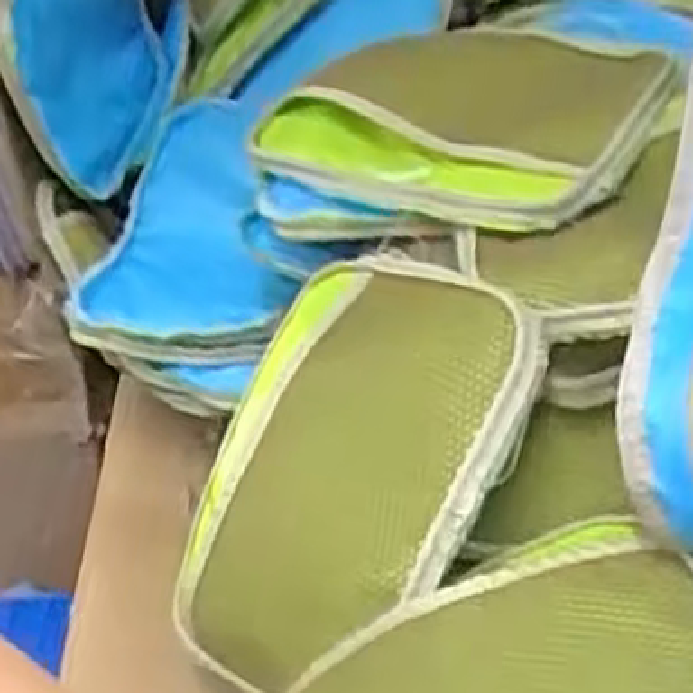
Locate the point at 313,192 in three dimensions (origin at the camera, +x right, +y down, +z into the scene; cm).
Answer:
(-1.6, -7.3, 61.1)

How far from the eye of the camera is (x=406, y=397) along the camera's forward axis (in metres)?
0.529

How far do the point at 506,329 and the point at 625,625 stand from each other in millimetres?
126

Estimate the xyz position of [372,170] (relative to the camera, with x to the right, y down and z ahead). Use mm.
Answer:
(12, -81, 598)

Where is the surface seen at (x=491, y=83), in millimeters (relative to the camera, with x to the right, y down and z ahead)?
(69, -124, 616)

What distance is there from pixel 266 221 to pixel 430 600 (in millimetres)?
215

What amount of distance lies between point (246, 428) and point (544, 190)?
0.165 meters

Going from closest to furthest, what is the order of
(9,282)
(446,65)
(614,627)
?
(614,627) < (446,65) < (9,282)

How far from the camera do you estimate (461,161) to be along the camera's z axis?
58.9 centimetres

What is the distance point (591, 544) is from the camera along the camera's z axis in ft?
1.625

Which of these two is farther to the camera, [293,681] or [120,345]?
[120,345]

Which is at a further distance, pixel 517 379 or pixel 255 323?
pixel 255 323

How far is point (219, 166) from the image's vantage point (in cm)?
75.6

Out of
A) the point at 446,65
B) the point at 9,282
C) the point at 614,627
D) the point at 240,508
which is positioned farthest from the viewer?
the point at 9,282

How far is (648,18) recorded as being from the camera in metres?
0.695

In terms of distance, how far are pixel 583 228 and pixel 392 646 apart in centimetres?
19.8

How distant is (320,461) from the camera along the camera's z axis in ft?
1.786

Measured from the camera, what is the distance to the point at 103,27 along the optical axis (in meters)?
0.839

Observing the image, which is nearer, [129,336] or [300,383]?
[300,383]

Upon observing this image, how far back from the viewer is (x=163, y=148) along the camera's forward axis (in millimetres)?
798

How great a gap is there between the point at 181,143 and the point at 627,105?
0.300 metres

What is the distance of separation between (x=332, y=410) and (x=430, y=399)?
51 mm

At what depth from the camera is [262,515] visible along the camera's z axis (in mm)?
547
